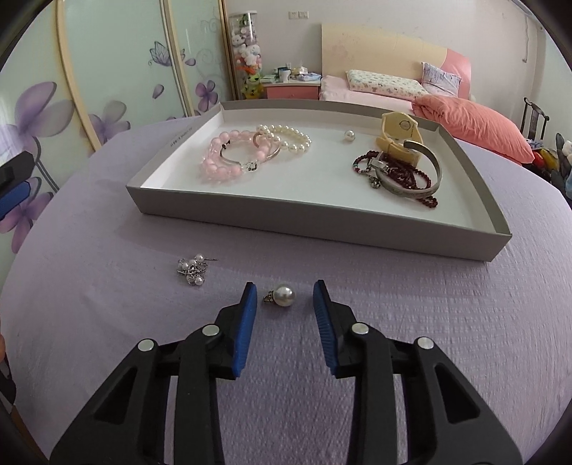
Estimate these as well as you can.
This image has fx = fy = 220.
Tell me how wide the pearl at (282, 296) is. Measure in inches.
0.5
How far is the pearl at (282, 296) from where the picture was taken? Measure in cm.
11.8
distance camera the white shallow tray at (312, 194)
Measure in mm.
180
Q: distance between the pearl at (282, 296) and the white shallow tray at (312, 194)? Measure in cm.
9.4
